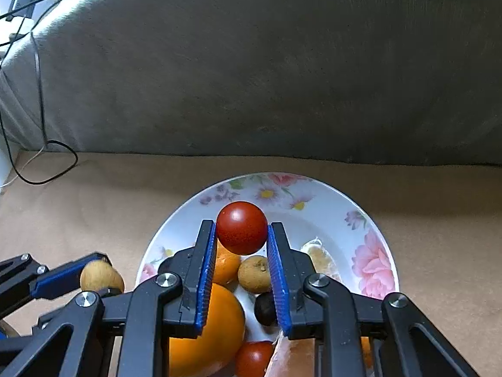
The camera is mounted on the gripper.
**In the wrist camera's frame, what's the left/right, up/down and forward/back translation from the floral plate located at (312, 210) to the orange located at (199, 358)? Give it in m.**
left by 0.068 m, then down by 0.068 m, then back by 0.062 m

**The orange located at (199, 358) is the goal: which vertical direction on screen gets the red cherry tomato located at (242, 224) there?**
down

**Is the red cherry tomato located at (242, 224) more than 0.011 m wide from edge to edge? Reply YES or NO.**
YES

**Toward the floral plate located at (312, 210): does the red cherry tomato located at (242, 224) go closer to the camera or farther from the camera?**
farther

